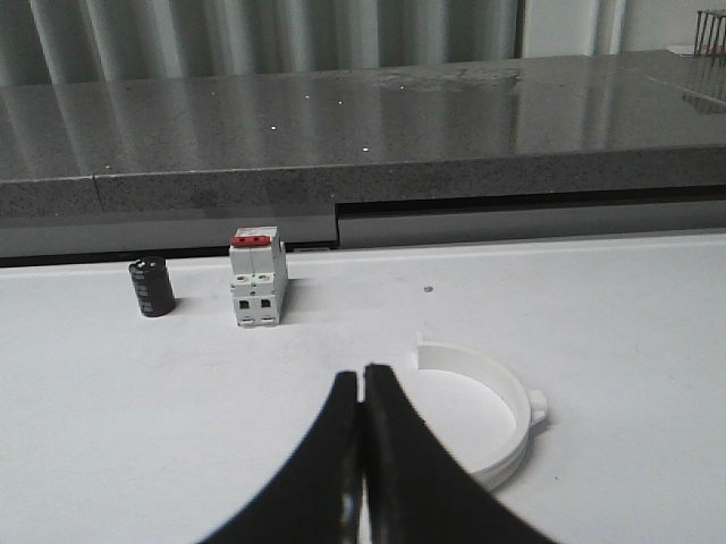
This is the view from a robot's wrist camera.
The estimated length of the small black cylinder is 54 mm.
The camera sees the small black cylinder at a depth of 481 mm.
